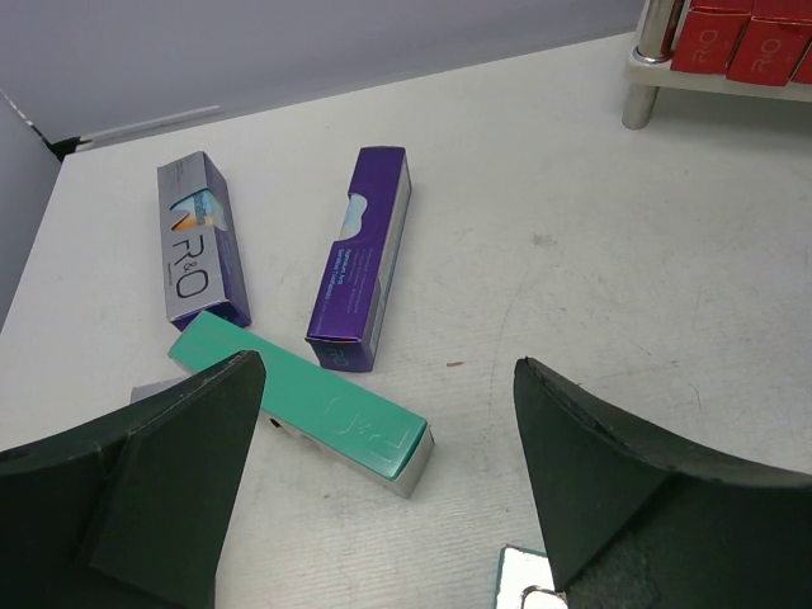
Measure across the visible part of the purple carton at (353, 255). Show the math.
Actual size ≈ 5.2 cm
Opposite edges: (330, 250), (394, 264)
Apparent size = √((394 - 330)² + (264 - 250)²) = 66 px
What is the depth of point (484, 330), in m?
0.37
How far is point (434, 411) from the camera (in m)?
0.34
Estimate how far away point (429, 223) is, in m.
0.43
